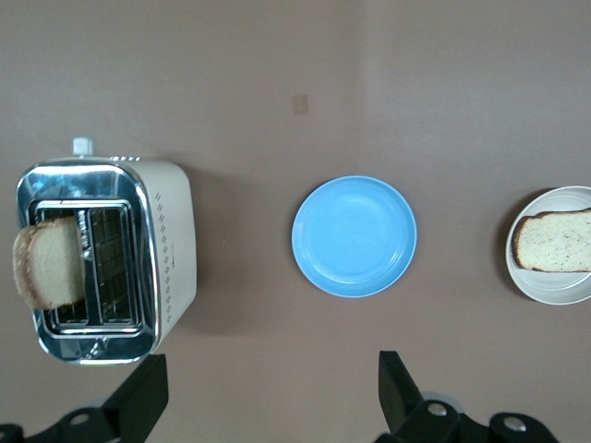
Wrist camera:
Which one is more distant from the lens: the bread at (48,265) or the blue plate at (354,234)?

The blue plate

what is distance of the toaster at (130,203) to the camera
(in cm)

Roughly 40.0 centimeters

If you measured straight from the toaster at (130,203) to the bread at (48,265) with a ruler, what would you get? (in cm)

Roughly 11.0 centimeters

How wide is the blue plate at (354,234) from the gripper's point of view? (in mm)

Roughly 199 millimeters

